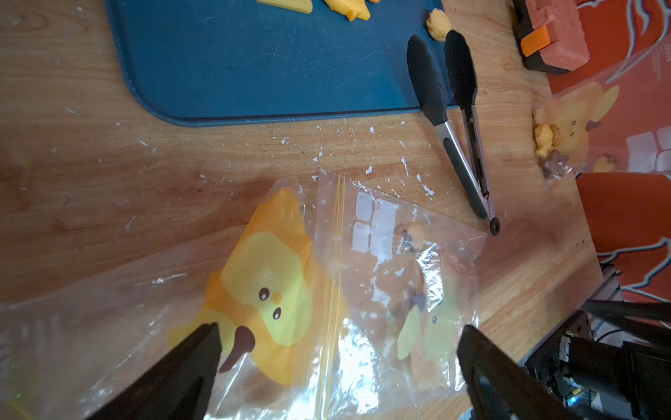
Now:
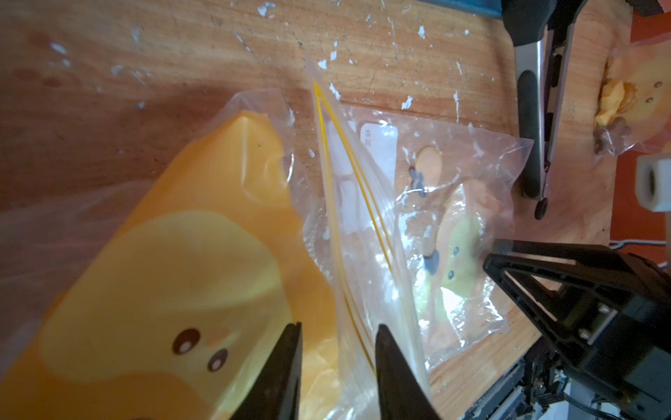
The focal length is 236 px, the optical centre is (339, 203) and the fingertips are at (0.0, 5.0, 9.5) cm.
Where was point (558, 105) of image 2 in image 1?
[481, 153]
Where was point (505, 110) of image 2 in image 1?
[444, 161]
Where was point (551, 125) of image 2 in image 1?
[481, 166]
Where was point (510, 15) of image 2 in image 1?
[425, 110]
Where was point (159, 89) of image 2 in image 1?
[238, 186]
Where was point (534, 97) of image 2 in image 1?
[456, 153]
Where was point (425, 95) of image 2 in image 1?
[381, 163]
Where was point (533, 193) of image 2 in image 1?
[483, 215]
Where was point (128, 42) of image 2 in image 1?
[227, 168]
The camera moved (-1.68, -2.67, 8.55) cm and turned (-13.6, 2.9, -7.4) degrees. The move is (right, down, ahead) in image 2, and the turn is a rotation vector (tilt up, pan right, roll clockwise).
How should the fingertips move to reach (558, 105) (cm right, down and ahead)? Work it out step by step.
Same point in image 1: (481, 153)
Lens distortion: small
Corrected for the turn = (481, 153) rotated by (13.6, -2.9, 7.4) degrees = (484, 112)
Parallax in x = 484 - 558 = -74 px
Pixels from centre = 484 - 339 = 145 px
Depth = (focal length * move right - pixels from centre * move ahead) / parallax = (236 * (-1.68) - 145 * 8.55) / (-74) = (-396.48 - 1239.75) / (-74) = -1636.23 / (-74) = 22.1 cm
Right of the camera ≈ 20.7 cm
Down from the camera ≈ -8.6 cm
Offset = (right, down, depth) - fingertips = (20.7, -8.6, 22.1) - (0.0, 5.0, 9.5) = (20.7, -13.6, 12.6) cm
Between the fingers? no
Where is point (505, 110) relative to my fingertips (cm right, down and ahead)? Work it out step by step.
Same point in image 1: (444, 161)
Lens distortion: small
Corrected for the turn = (444, 161) rotated by (13.6, -2.9, 7.4) degrees = (445, 116)
Parallax in x = 445 - 505 = -60 px
Pixels from centre = 445 - 339 = 106 px
Depth = (focal length * move right - pixels from centre * move ahead) / parallax = (236 * (-1.68) - 106 * 8.55) / (-60) = (-396.48 - 906.3) / (-60) = -1302.78 / (-60) = 21.7 cm
Right of the camera ≈ 15.3 cm
Down from the camera ≈ -8.0 cm
Offset = (right, down, depth) - fingertips = (15.3, -8.0, 21.7) - (0.0, 5.0, 9.5) = (15.3, -13.0, 12.2) cm
Between the fingers? no
